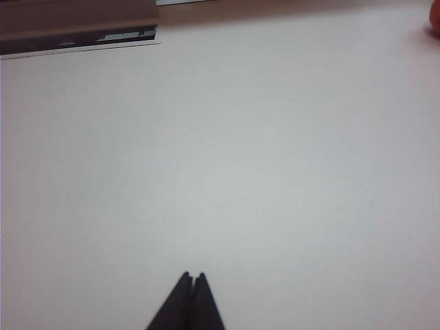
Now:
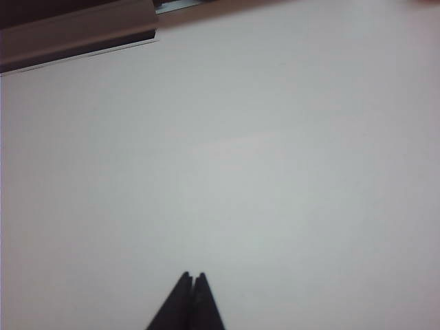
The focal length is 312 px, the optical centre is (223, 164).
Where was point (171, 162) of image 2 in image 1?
[174, 207]
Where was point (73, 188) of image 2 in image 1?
[70, 226]
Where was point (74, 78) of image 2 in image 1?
[68, 79]
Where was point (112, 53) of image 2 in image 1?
[109, 52]
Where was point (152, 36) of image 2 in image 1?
[153, 36]
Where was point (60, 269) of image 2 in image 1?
out of view
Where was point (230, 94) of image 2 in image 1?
[236, 128]
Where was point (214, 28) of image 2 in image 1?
[220, 36]
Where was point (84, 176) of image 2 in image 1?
[81, 211]
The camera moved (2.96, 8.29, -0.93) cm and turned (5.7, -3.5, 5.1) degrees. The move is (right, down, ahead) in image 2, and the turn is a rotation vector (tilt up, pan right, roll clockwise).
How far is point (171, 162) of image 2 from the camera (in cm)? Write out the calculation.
Match in image 1: (174, 207)
Lens distortion: small
Without the rotation = (174, 207) rotated by (-5.7, 3.5, -5.1) degrees = (198, 242)
Shift in y = 242 - 162 = 80 px
Pixels from centre = 242 - 164 = 78 px
Depth = (focal length * move down - pixels from centre * move ahead) / shift = (312 * 8.29 - 78 * (-0.93)) / 80 = (2586.48 - (-72.54)) / 80 = 2659.02 / 80 = 33.2 cm
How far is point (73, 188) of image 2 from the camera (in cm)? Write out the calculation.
Match in image 1: (70, 226)
Lens distortion: small
Without the rotation = (70, 226) rotated by (-5.7, 3.5, -5.1) degrees = (97, 269)
Shift in y = 269 - 188 = 81 px
Pixels from centre = 269 - 164 = 105 px
Depth = (focal length * move down - pixels from centre * move ahead) / shift = (312 * 8.29 - 105 * (-0.93)) / 81 = (2586.48 - (-97.65)) / 81 = 2684.13 / 81 = 33.1 cm
